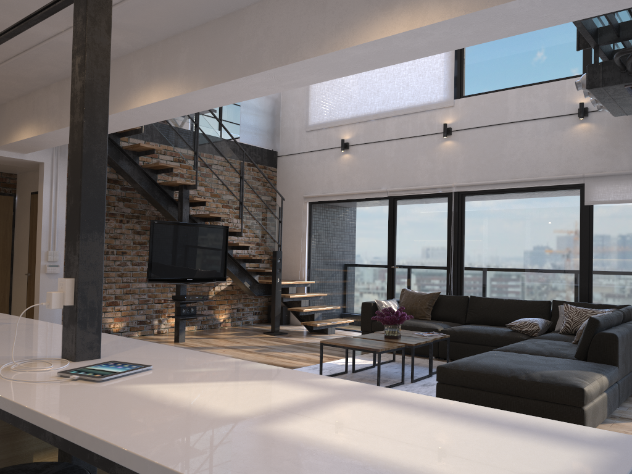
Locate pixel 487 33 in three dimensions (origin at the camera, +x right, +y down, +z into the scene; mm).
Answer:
(844, -1044, 2696)

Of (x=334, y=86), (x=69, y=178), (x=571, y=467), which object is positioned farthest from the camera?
(x=334, y=86)

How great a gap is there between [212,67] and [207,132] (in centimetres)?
353

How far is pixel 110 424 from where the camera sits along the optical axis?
4.03 ft

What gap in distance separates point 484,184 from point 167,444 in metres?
6.56

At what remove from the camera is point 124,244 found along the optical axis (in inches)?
284

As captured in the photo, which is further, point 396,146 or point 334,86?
point 334,86

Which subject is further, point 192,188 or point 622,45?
point 192,188

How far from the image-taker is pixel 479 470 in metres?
1.01

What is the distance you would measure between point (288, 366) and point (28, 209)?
179 inches

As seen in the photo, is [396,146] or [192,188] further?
[396,146]

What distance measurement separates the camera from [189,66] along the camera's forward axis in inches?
149

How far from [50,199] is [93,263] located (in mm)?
5101

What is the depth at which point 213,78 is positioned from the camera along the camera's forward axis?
361cm

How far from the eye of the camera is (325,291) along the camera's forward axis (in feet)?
28.9

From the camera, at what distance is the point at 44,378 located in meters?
1.68

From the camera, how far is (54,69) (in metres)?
4.68

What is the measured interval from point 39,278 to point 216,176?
245cm

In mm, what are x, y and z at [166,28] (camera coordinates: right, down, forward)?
(-1033, -1502, 3792)

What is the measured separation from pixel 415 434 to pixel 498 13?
203 centimetres

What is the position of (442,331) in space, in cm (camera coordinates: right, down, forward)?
(141, 96, 609)

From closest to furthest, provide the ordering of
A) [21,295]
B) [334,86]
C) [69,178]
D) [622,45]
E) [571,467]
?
1. [571,467]
2. [69,178]
3. [622,45]
4. [21,295]
5. [334,86]

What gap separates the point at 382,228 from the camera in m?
8.16
